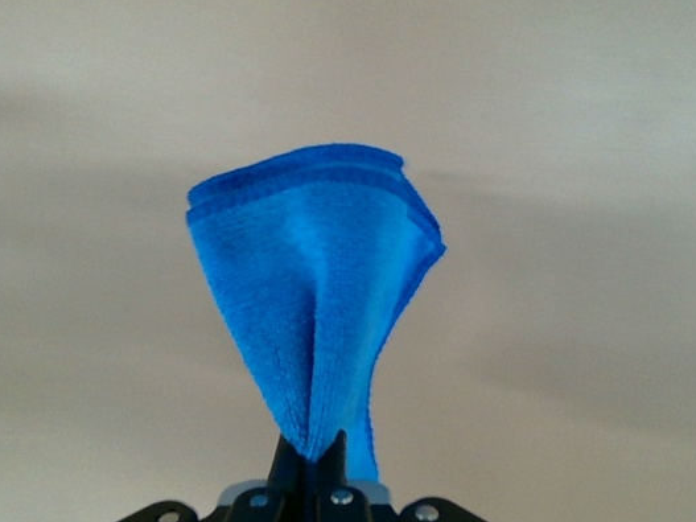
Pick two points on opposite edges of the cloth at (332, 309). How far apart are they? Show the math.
Actual size ≈ 6.8 cm
Endpoints: (241, 354), (436, 259)
Apparent size = √((436 − 241)² + (354 − 259)²) = 217 px
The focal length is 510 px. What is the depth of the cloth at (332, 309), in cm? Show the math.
Depth = focal length × actual size / apparent size = 510 × 6.8 / 217 = 16.0 cm
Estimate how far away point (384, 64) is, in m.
0.354
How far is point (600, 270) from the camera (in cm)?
34.9
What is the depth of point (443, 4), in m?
0.337
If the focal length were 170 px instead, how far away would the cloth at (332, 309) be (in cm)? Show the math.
Depth = focal length × actual size / apparent size = 170 × 6.8 / 217 = 5.3 cm
